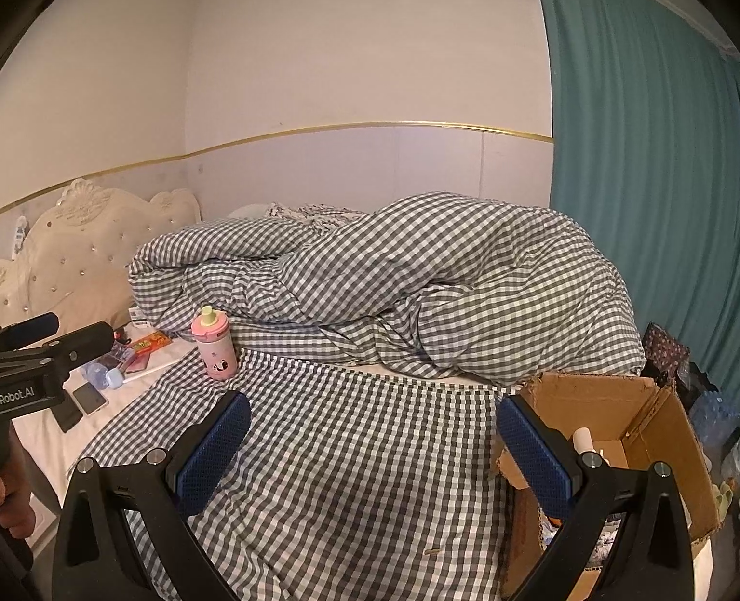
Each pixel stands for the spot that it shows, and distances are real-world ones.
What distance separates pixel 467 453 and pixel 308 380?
343 millimetres

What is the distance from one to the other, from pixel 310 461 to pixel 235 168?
1.61 m

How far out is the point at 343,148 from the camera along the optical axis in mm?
1288

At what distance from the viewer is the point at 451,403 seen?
515 millimetres

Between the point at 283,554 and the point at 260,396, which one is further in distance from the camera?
the point at 260,396

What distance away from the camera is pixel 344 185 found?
136.8 cm

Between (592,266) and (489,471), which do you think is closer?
(489,471)

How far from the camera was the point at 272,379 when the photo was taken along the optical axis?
59.3 centimetres

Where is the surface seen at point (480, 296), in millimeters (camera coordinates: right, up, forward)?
(197, 8, 507)

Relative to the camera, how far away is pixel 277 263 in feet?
2.17

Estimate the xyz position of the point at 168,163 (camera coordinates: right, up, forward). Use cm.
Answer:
(-124.8, 85.6, 138.4)

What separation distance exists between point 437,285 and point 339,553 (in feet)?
1.52

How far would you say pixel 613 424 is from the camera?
33.7cm

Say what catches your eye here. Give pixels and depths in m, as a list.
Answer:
- open cardboard box [617,431]: 0.337 m
- pink bottle [215,344]: 0.555 m

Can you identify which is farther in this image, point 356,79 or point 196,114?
point 196,114

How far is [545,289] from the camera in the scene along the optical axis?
0.48m

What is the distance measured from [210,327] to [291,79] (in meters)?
1.34

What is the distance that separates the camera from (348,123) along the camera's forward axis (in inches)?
48.34
